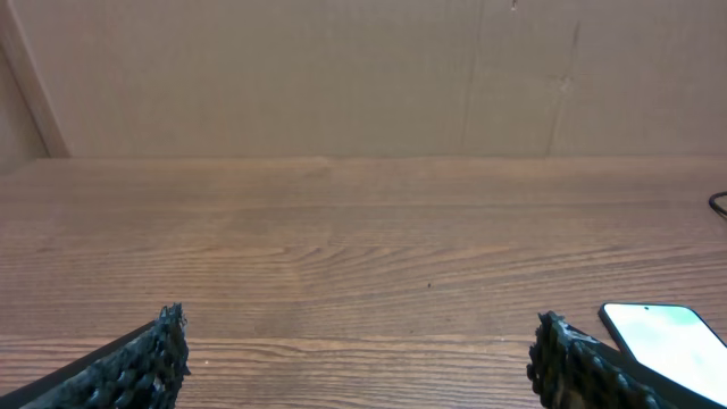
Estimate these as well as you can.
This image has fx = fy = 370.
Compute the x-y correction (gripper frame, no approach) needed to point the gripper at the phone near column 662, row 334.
Right by 0.236 meters, down by 0.146 meters

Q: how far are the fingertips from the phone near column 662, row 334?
About 0.313 meters

